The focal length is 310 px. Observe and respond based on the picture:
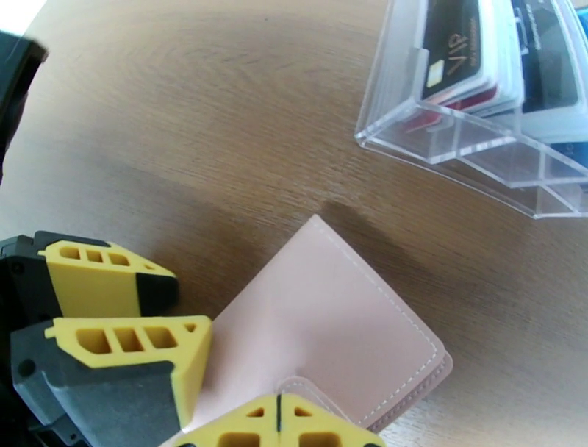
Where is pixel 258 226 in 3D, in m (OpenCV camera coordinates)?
(-0.014, -0.007, 0.133)

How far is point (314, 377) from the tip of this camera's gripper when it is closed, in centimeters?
2.2

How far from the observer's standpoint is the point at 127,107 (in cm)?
15.0

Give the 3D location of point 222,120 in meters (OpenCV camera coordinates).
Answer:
(-0.032, -0.059, 0.138)

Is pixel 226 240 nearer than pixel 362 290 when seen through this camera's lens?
No

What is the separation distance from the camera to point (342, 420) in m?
0.070

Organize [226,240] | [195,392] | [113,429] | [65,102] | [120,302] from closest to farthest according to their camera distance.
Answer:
[113,429], [195,392], [120,302], [226,240], [65,102]

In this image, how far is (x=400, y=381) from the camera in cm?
10.5

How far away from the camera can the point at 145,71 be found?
0.149 m

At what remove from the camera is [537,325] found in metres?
0.106

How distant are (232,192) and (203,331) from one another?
6.3 cm

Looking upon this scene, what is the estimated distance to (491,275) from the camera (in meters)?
0.113

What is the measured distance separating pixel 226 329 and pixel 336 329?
0.043 m

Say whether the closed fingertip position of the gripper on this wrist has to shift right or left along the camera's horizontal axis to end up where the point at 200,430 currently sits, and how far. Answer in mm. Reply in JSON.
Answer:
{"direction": "left", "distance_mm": 25}

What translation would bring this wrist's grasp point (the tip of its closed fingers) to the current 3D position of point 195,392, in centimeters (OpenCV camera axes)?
(-3.4, 0.1, 0.3)

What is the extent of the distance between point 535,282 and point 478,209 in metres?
0.048

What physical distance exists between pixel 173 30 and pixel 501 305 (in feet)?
0.771

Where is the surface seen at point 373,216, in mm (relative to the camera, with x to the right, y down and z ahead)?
(34, -11, 124)

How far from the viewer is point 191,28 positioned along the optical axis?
14.4 centimetres

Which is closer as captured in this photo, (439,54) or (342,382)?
(439,54)

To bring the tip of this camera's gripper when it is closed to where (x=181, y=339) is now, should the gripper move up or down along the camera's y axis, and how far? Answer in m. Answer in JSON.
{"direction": "up", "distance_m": 0.018}

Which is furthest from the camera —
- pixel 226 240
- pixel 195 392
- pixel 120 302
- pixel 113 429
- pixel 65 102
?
pixel 65 102

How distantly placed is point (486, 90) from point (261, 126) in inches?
3.85

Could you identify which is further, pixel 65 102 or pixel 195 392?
pixel 65 102

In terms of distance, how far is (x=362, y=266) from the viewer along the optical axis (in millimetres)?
114

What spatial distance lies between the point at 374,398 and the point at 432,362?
0.087 ft

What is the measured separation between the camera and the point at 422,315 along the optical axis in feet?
0.389
